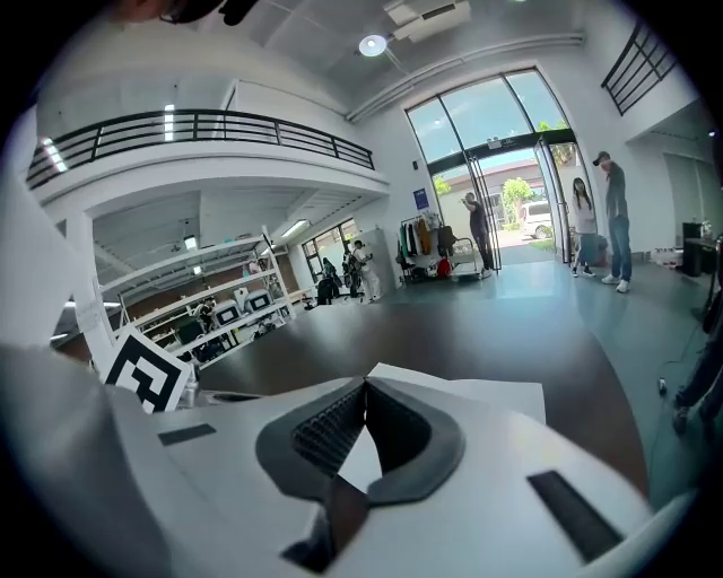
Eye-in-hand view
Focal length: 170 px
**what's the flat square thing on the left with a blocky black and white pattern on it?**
it's a printed fiducial marker, the kind cameras use for tracking.

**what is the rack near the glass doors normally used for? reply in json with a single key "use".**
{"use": "hanging clothes"}

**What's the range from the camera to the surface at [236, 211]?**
Depth: 2.54 meters.

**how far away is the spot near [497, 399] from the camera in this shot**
Maybe 0.20 meters.

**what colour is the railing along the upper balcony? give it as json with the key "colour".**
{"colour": "black"}

